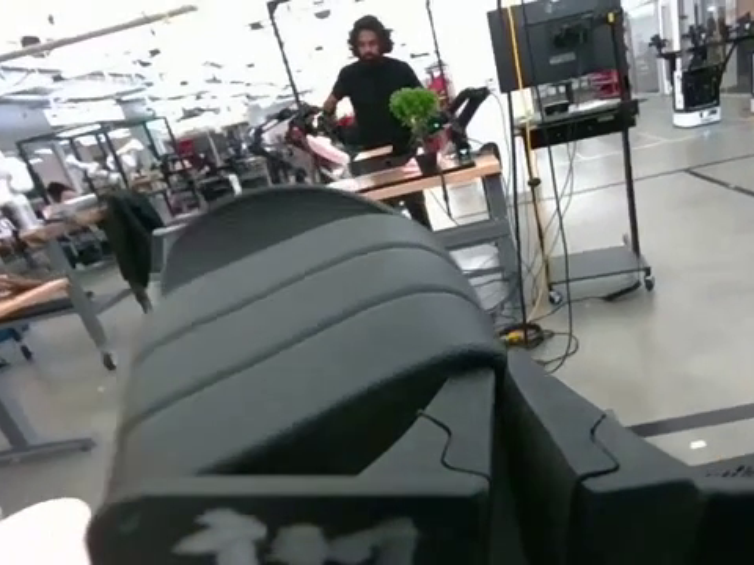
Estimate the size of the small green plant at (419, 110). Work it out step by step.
Physical size ≈ 20.3 cm
Edge pixels: (401, 90), (431, 123)
Size in the image = √((431 - 401)² + (123 - 90)²) = 45 px
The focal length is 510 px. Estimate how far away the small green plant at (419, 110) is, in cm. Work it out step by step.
Depth = focal length · physical size / size in the image = 510 · 20.3 / 45 = 230.1 cm
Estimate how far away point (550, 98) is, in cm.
247.9
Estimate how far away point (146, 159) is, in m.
4.952
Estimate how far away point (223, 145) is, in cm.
511.0
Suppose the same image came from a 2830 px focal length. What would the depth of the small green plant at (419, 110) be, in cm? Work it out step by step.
Depth = focal length · physical size / size in the image = 2830 · 20.3 / 45 = 1276.6 cm
